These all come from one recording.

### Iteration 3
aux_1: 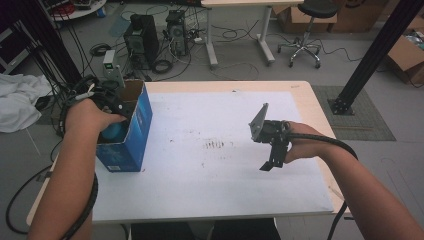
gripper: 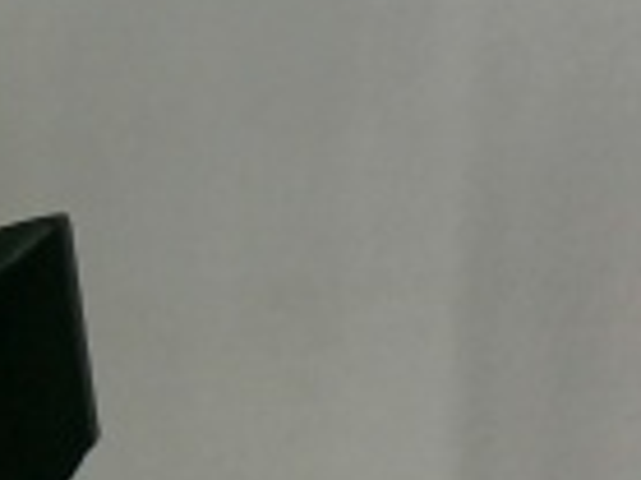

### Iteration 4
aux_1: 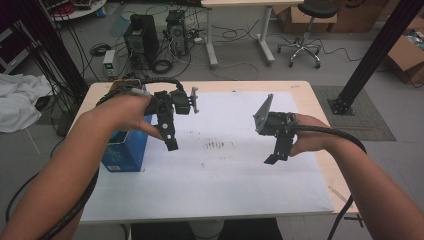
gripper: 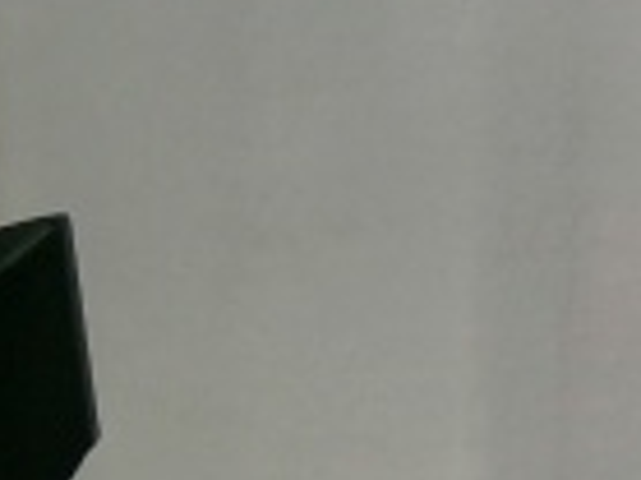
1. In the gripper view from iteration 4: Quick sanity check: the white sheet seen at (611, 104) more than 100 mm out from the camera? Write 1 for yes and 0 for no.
1
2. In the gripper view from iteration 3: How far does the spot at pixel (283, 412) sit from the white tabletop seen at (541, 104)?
Straight line: 83 mm.
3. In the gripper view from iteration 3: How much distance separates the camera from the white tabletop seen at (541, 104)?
I'd estimate 198 mm.
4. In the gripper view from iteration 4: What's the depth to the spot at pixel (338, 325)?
That's 234 mm.
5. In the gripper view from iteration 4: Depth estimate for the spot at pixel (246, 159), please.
The depth is 236 mm.
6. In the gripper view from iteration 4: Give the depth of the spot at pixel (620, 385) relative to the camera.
Looks like 222 mm.
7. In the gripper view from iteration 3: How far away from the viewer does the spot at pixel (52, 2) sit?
The depth is 222 mm.
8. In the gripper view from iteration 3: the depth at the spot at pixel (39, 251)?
About 91 mm.
